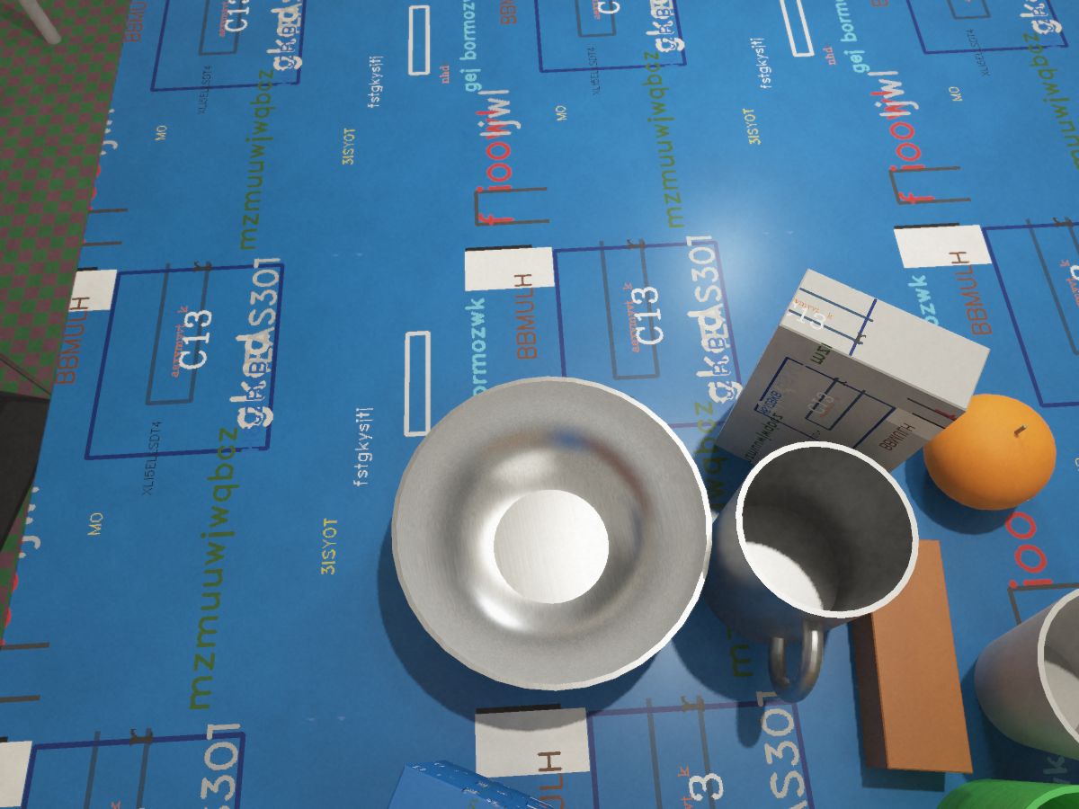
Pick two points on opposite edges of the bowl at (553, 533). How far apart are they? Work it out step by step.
Physical size ≈ 18.3 cm
Opposite edges: (392, 533), (711, 533)
Size in the image = 711 - 392 = 319 px
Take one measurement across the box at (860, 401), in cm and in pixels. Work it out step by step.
Physical size ≈ 9.3 cm
Opposite edges: (760, 357), (936, 435)
Size in the image = √((936 - 760)² + (435 - 357)²) = 193 px
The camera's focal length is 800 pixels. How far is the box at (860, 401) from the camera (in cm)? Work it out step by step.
Distance = focal length · physical size / size in the image = 800 · 9.3 / 193 = 38.5 cm
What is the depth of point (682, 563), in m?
0.475
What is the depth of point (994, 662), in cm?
45.3
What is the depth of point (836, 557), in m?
0.504
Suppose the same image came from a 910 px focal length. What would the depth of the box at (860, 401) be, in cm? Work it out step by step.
Distance = focal length · physical size / size in the image = 910 · 9.3 / 193 = 43.8 cm
